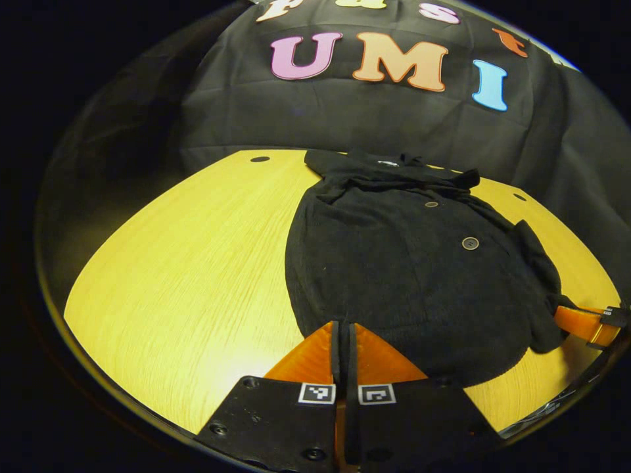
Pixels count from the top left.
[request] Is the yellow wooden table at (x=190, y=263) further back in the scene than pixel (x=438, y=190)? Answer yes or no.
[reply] no
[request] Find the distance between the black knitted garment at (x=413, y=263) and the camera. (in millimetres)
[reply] about 187 millimeters
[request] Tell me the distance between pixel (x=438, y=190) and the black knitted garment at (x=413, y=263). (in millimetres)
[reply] about 219 millimeters
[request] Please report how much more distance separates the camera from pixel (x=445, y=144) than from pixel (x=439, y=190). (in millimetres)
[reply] about 255 millimeters
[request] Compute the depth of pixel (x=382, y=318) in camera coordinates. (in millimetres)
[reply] about 142 millimeters
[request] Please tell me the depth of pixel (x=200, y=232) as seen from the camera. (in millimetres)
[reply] about 241 millimeters
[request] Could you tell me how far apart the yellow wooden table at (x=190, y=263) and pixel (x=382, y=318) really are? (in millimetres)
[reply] about 199 millimeters
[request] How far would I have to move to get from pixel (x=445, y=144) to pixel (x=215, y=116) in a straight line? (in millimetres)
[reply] about 928 millimeters
